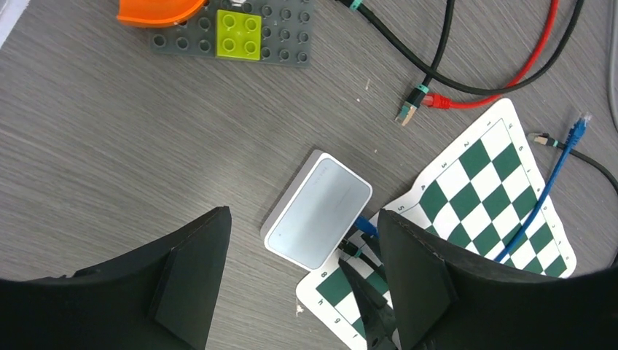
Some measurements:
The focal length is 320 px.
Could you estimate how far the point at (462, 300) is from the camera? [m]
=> Approximately 0.069 m
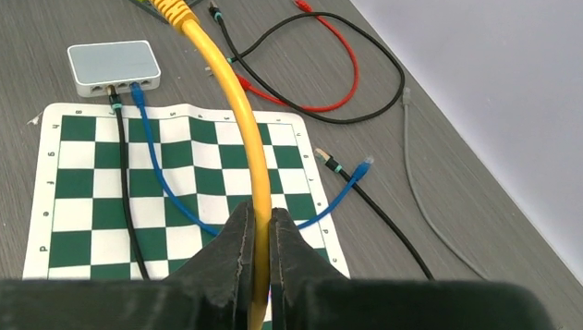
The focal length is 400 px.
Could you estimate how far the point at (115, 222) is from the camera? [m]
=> Approximately 0.411 m
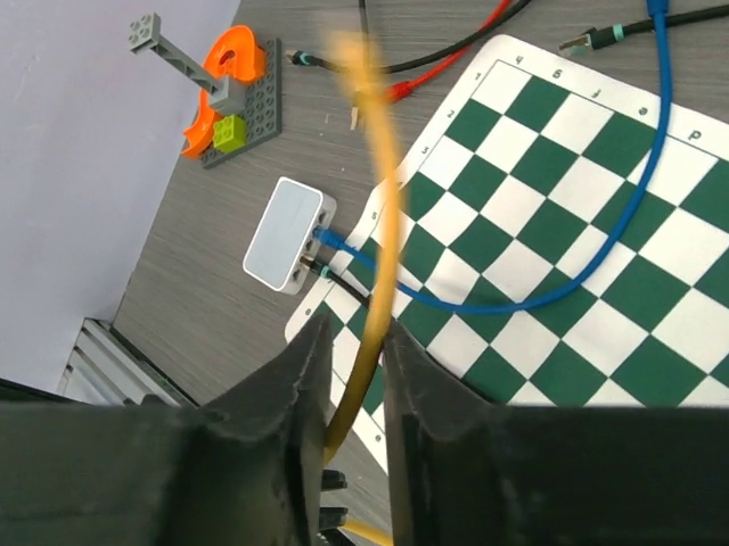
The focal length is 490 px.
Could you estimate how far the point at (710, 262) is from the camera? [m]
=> Approximately 0.292 m
